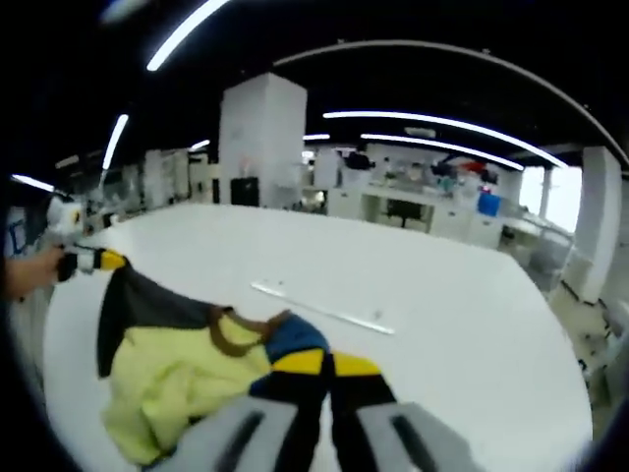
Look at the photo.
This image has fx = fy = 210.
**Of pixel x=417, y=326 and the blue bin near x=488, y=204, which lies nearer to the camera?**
pixel x=417, y=326

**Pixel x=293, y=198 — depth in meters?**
2.90 metres

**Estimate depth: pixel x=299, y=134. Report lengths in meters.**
2.87 metres

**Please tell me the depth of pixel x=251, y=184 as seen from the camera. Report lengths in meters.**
2.41 metres

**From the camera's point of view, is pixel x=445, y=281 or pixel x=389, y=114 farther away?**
pixel x=389, y=114

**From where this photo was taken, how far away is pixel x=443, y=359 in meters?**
0.23 metres

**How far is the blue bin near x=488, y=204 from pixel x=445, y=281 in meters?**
2.02 metres

